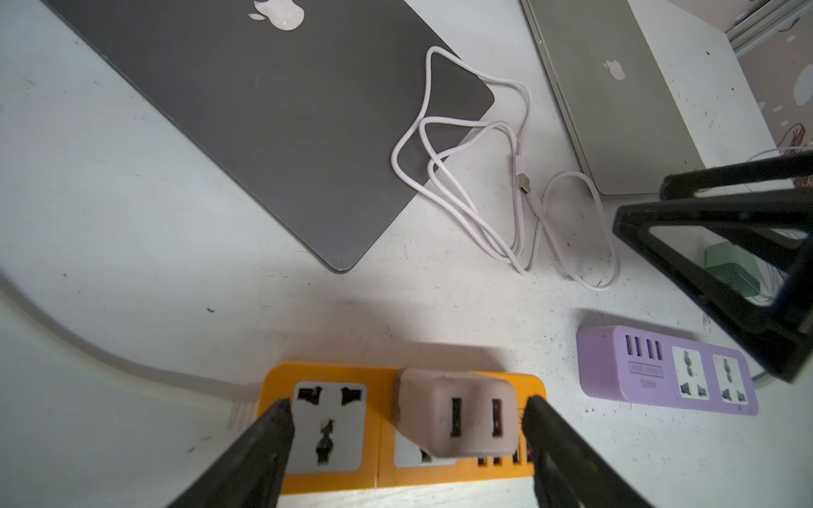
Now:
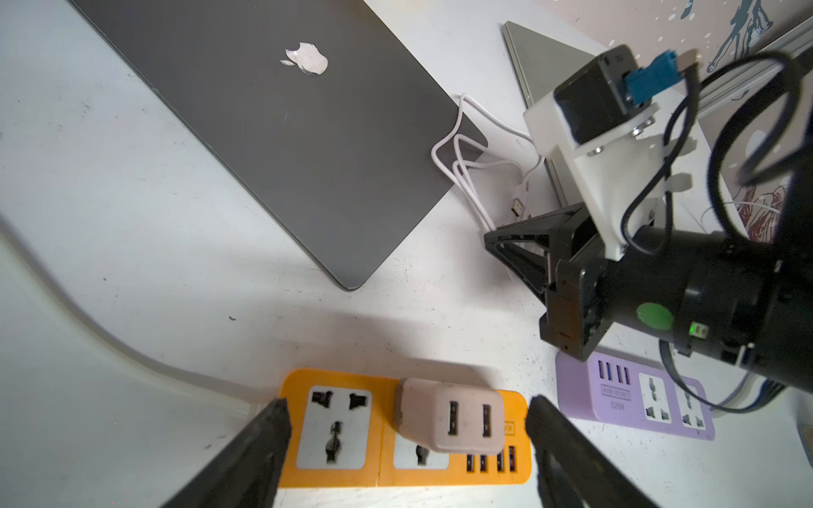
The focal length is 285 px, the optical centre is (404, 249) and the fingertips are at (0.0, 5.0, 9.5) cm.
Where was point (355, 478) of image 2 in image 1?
[351, 480]
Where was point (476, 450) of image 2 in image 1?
[484, 452]
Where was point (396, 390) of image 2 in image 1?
[394, 382]
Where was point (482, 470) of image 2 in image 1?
[495, 463]
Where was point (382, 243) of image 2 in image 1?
[375, 218]
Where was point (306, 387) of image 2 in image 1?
[292, 383]
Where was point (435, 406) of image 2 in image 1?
[434, 406]
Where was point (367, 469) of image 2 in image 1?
[364, 469]
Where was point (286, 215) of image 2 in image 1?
[263, 192]
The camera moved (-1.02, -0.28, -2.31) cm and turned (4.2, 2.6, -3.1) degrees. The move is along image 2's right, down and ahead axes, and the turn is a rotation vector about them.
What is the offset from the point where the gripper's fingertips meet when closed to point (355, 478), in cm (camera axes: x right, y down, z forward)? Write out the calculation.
Match in image 1: (351, 480)
Lens distortion: small
Corrected for the turn = (351, 480) rotated by (-4.2, -2.6, 3.1) degrees = (319, 516)
Disparity in y = 516 - 478 = 38 px
Pixels from centre = 516 - 249 = 267 px
Depth = (focal length · move down - pixels from centre · move ahead) / disparity = (285 · (-0.28) - 267 · (-2.31)) / 38 = (-79.8 - (-616.77)) / 38 = 536.97 / 38 = 14.1 cm
Right of the camera ≈ -2.4 cm
Down from the camera ≈ 10.6 cm
Offset = (right, down, depth) - fingertips = (-2.4, 10.6, 14.1) - (0.0, 5.0, 9.5) = (-2.4, 5.6, 4.6) cm
Is that point where the fingertips would close? no
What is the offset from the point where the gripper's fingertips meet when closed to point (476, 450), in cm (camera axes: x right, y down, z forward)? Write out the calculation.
Match in image 1: (484, 452)
Lens distortion: small
Corrected for the turn = (484, 452) rotated by (-4.2, -2.6, 3.1) degrees = (462, 487)
Disparity in y = 487 - 450 = 37 px
Pixels from centre = 487 - 249 = 238 px
Depth = (focal length · move down - pixels from centre · move ahead) / disparity = (285 · (-0.28) - 238 · (-2.31)) / 37 = (-79.8 - (-549.78)) / 37 = 469.98 / 37 = 12.7 cm
Right of the camera ≈ 3.2 cm
Down from the camera ≈ 8.4 cm
Offset = (right, down, depth) - fingertips = (3.2, 8.4, 12.7) - (0.0, 5.0, 9.5) = (3.2, 3.4, 3.2) cm
Is that point where the fingertips would close? no
